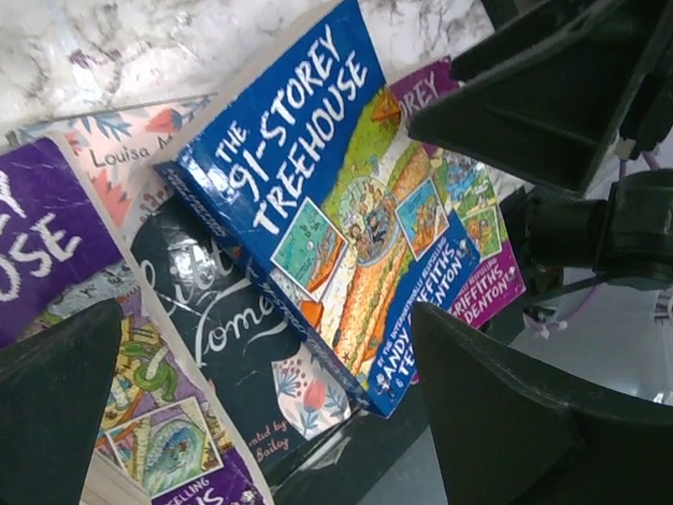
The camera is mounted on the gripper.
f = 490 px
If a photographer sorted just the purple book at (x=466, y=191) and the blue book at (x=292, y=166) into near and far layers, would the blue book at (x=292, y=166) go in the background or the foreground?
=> the foreground
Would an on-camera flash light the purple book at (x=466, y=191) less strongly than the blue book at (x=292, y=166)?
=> yes
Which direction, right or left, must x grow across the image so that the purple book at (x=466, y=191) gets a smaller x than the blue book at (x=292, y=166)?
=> left
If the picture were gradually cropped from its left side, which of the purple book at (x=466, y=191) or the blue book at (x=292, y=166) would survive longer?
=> the purple book
